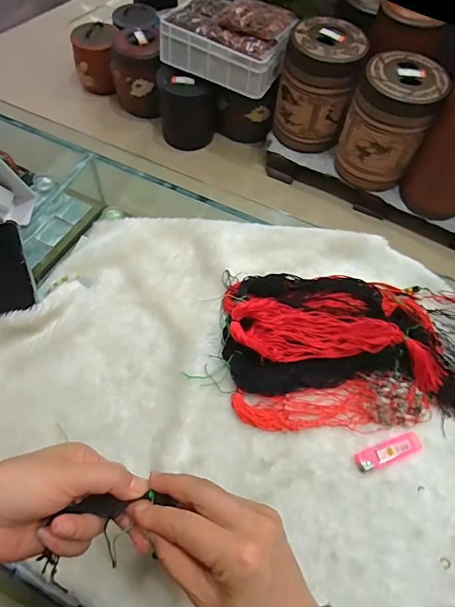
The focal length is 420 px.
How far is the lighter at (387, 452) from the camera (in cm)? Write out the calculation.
Opposite edges: (356, 465), (419, 440)
Actual span ≈ 7.9 cm
Span in pixels = √((419 − 356)² + (465 − 440)²) = 68 px
Distance from the camera = focal length × actual span / span in pixels = 420 × 7.9 / 68 = 48.8 cm
